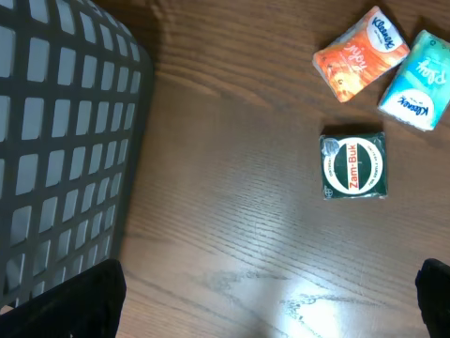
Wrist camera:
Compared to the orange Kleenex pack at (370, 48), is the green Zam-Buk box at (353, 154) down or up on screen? down
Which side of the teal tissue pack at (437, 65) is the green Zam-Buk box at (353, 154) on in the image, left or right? left
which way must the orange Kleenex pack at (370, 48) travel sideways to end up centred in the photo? left
